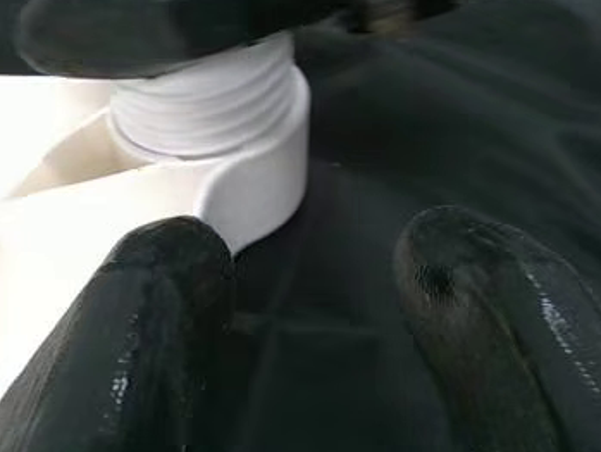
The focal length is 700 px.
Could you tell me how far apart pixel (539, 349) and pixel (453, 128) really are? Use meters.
The distance is about 0.174m.

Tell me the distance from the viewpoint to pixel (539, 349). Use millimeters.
I'd estimate 65mm.

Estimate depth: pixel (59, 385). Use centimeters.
6.1cm from the camera.

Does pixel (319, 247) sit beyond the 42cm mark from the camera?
no

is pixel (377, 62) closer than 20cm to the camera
no

